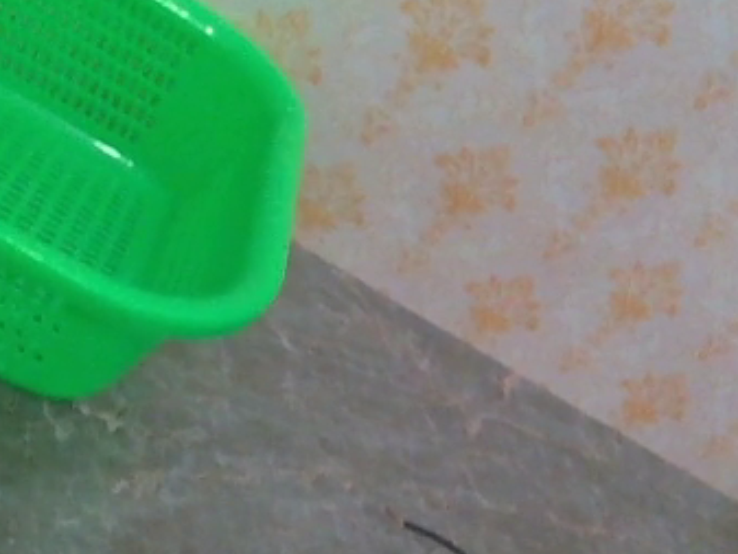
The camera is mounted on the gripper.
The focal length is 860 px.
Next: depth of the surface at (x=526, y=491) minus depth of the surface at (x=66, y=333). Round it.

around 8 inches

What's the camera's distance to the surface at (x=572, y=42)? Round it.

around 20 inches

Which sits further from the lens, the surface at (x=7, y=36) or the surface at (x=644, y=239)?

the surface at (x=644, y=239)

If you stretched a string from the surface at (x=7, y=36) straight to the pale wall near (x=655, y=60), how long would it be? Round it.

around 14 inches

